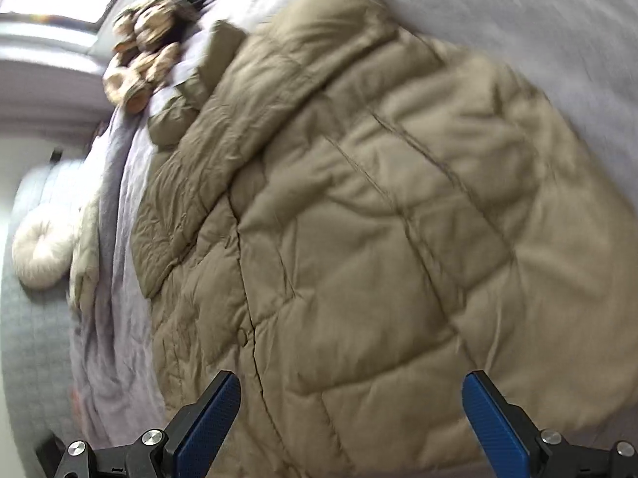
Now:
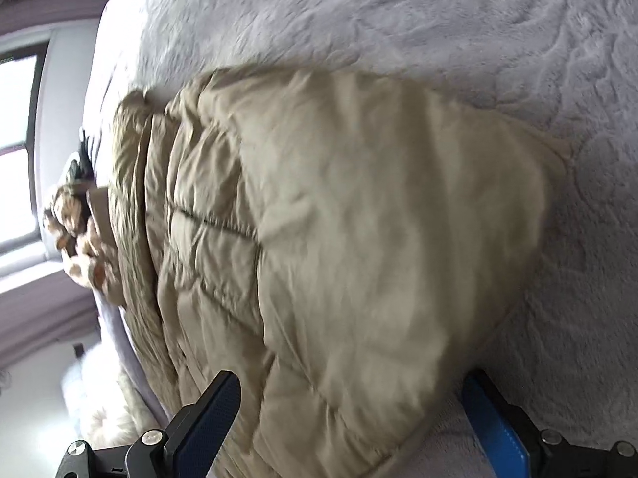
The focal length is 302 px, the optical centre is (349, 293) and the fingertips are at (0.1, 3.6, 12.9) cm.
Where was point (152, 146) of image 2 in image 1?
[397, 57]
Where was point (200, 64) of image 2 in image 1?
[483, 41]
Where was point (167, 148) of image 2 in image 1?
[410, 75]
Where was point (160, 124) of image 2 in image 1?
[418, 47]
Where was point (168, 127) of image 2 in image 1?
[429, 58]
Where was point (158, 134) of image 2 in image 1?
[411, 54]
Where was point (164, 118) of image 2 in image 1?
[425, 46]
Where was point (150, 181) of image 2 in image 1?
[367, 83]
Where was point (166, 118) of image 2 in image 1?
[428, 49]
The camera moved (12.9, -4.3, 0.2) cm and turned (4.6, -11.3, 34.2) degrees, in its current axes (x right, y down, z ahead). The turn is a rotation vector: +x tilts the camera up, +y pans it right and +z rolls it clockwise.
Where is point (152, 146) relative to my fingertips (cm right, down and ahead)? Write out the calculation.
Same point in image 1: (397, 57)
Lens distortion: too large to triangulate
Depth ~ 18.5 cm
Right of the camera ~ -16.1 cm
Down from the camera ~ -11.9 cm
Offset = (right, down, depth) - fingertips = (-16.1, -11.9, 18.5) - (0.1, 3.6, 12.9) = (-16.2, -15.5, 5.6) cm
If I closed now, would that point be between the fingertips? no
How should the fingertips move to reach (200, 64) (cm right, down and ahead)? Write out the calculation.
Same point in image 1: (483, 41)
Lens distortion: too large to triangulate
Depth ~ 15.3 cm
Right of the camera ~ -11.0 cm
Down from the camera ~ -16.9 cm
Offset = (right, down, depth) - fingertips = (-11.0, -16.9, 15.3) - (0.1, 3.6, 12.9) = (-11.1, -20.5, 2.4) cm
If I closed now, would that point be between the fingertips? no
